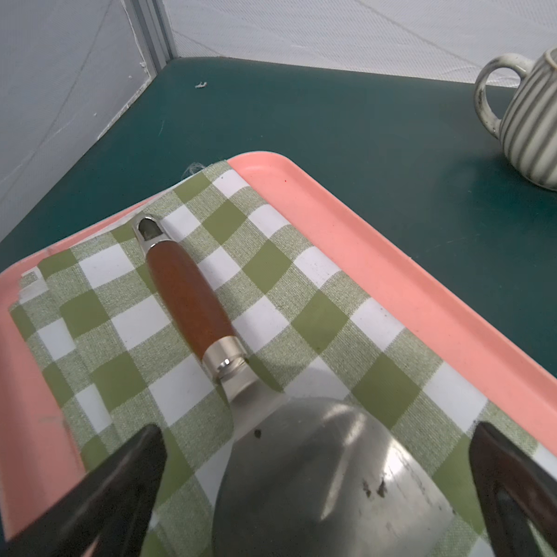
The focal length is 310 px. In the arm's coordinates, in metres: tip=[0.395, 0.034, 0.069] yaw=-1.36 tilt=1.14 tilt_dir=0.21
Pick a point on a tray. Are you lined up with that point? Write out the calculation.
Tray: pixel (429, 311)
Where the gripper would land if lowered straight down: (316, 472)
Gap right in the image ≈ 0.067 m
Gap up in the image ≈ 0.077 m
Image right, in the arm's axes = (cos(yaw), sin(yaw)) = (cos(-1.36), sin(-1.36)) = (0.209, -0.978)
Image up, in the arm's axes = (-sin(yaw), cos(yaw)) = (0.978, 0.209)
Move = gap right · image right + gap up · image up = 0.067 · (0.209, -0.978) + 0.077 · (0.978, 0.209) = (0.089, -0.049) m
Target = tip + move = (0.395, 0.034) + (0.089, -0.049) = (0.484, -0.015) m
Length of the move = √(0.089² + (-0.049)²) = 0.102 m
Lined up (within 0.02 m)? 0.102 ≥ 0.02, so no
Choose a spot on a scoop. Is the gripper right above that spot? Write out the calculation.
Scoop: pixel (187, 294)
Where the gripper would land if lowered straight down: (316, 472)
Gap right in the image ≈ -0.067 m
Gap up in the image ≈ 0.073 m
Image right, in the arm's axes = (cos(yaw), sin(yaw)) = (cos(-1.36), sin(-1.36)) = (0.209, -0.978)
Image up, in the arm's axes = (-sin(yaw), cos(yaw)) = (0.978, 0.209)
Move = gap right · image right + gap up · image up = -0.067 · (0.209, -0.978) + 0.073 · (0.978, 0.209) = (0.057, 0.081) m
Target = tip + move = (0.395, 0.034) + (0.057, 0.081) = (0.452, 0.115) m
Length of the move = √(0.057² + 0.081²) = 0.099 m
Lined up (within 0.02 m)? 0.099 ≥ 0.02, so no
